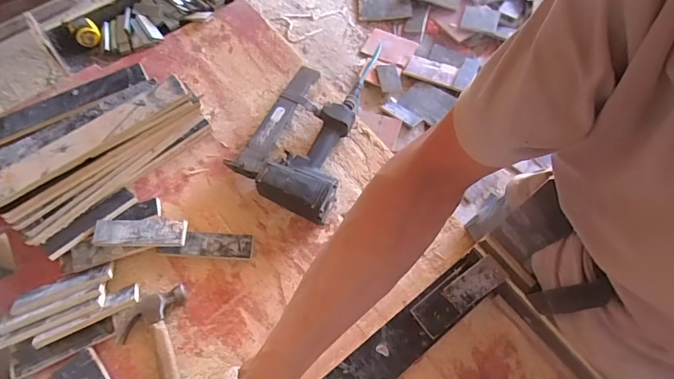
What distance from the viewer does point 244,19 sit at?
1.07m

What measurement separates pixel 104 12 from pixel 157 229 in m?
0.62

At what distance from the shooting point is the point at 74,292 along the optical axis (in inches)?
29.36

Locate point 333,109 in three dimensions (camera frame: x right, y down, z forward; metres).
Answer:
(-0.007, -0.170, 0.897)

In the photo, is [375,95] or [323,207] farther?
[375,95]

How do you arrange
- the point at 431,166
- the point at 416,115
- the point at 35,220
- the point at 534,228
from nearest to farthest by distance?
the point at 431,166
the point at 534,228
the point at 35,220
the point at 416,115

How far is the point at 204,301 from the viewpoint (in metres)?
0.79

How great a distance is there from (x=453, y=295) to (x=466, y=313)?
1.54 inches

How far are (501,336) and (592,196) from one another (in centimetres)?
49.0

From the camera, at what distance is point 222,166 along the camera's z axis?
892 mm

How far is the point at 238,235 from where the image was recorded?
0.82 metres

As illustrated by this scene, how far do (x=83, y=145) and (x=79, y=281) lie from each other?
0.803ft

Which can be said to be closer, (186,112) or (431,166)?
(431,166)

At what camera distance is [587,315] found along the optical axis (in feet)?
1.57

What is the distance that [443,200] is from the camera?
0.36 metres

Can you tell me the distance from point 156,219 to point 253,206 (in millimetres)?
184

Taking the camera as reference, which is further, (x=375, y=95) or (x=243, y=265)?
(x=375, y=95)

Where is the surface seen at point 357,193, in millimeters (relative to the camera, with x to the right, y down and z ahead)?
(43, 9, 886)

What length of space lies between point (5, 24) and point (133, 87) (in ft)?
4.35

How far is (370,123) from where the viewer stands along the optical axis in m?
1.70

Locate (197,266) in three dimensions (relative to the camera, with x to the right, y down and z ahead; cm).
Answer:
(-26.7, 14.8, 81.1)

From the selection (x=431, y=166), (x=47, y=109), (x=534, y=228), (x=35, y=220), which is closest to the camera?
(x=431, y=166)

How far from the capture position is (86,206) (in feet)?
2.69
